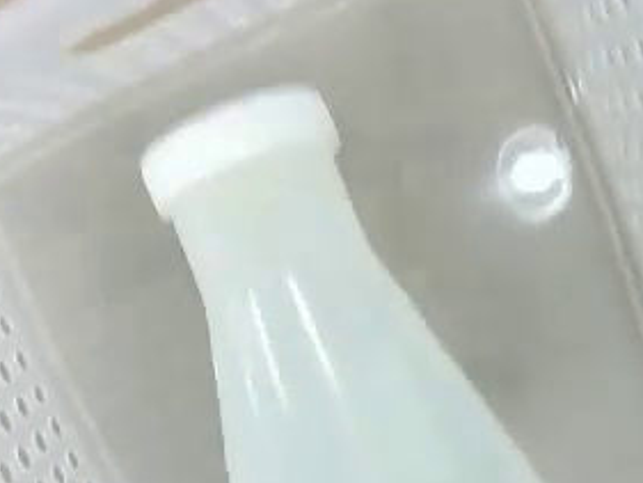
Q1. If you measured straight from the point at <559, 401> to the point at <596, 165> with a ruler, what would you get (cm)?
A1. 7.5 centimetres

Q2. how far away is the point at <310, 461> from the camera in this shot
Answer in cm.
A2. 18.6 centimetres

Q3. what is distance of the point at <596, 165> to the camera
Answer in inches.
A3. 9.6 inches

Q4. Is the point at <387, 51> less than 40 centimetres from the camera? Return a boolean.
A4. True

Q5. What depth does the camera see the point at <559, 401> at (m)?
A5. 0.252 metres

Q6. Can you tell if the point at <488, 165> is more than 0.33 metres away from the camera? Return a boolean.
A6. False

